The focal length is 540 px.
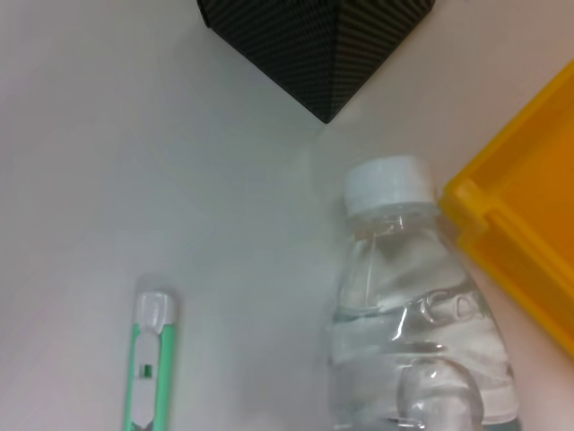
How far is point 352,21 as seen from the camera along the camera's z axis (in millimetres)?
160

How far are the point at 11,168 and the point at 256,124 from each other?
103 mm

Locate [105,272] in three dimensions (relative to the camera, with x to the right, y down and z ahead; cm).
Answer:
(-7.5, 2.2, 21.7)

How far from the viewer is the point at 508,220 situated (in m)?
0.158

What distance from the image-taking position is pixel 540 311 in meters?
0.188

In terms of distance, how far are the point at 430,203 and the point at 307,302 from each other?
0.063m

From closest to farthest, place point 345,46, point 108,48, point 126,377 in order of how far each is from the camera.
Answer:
point 345,46, point 126,377, point 108,48

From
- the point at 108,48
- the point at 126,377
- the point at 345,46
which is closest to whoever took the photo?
the point at 345,46

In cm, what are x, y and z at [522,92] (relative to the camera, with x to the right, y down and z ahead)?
(9.6, -5.2, 22.9)

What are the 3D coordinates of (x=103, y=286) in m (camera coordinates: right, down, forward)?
(-0.075, 0.028, 0.216)

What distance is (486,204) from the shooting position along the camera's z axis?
0.160m

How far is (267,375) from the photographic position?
20.8 cm

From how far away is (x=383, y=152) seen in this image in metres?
0.225

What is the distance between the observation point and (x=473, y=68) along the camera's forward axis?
232 mm

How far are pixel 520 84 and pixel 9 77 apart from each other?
0.217 m

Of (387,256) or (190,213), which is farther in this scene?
(190,213)

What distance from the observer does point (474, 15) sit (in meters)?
0.236

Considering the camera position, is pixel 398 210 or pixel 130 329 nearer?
pixel 398 210

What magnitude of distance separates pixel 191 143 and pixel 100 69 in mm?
52

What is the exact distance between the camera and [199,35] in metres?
0.237

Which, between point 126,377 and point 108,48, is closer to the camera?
point 126,377

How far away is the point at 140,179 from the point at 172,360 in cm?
7.4
